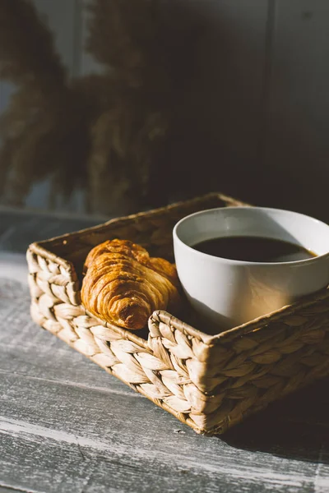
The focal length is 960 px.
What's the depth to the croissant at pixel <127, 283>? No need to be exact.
~751 mm
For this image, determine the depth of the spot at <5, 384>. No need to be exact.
~786 mm
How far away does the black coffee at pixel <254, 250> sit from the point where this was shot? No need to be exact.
~797 mm
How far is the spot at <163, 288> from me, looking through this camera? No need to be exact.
~778 mm
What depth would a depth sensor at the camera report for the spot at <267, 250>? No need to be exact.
~797 mm
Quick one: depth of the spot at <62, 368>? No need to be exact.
~806 mm
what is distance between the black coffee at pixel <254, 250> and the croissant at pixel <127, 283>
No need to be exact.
~116 mm
